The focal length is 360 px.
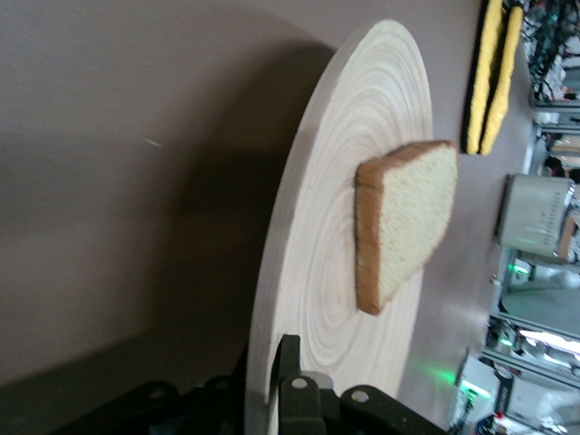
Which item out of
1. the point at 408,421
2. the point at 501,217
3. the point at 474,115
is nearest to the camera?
the point at 408,421

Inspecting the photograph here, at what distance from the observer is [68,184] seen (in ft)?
0.37

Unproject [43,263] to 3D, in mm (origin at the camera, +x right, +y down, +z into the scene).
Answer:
(-76, 14, 111)

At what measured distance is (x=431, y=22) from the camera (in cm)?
35.0

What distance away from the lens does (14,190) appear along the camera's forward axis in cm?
10.2

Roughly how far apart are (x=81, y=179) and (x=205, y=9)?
8.1 cm

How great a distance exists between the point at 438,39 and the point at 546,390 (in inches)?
46.30

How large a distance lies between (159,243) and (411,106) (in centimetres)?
19.7

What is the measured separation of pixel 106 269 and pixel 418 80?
0.22m

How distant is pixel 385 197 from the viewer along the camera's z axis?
0.715 ft

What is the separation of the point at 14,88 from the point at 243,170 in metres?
0.10

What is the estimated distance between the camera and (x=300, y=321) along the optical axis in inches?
7.46

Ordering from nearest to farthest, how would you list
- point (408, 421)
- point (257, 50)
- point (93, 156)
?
point (408, 421)
point (93, 156)
point (257, 50)

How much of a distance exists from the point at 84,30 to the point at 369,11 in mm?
199

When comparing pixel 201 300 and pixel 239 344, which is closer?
pixel 201 300

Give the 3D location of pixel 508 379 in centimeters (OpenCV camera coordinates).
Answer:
(68.3, 50.6, 110.9)

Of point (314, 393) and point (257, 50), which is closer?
point (314, 393)

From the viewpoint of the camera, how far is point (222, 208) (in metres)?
0.17

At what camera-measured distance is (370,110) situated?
212mm

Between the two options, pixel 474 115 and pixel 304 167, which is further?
pixel 474 115

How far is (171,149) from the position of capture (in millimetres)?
142

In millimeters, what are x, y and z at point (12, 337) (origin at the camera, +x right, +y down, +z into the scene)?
(-83, 36, 108)

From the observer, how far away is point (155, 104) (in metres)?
0.13
